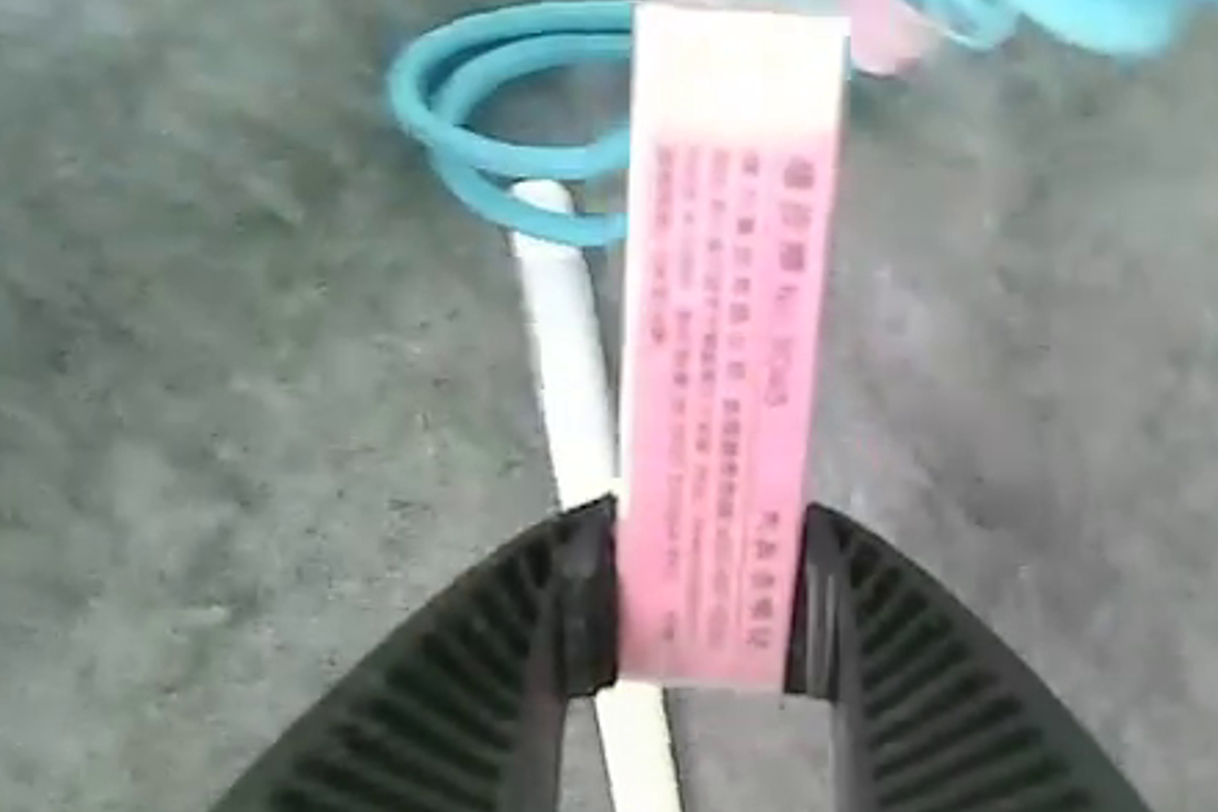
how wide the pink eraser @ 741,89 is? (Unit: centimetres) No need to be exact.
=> I'd put it at 2 centimetres.
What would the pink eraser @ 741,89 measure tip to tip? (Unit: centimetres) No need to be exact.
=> It measures roughly 7 centimetres.
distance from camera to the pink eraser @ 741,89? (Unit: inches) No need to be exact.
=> Maybe 4 inches.
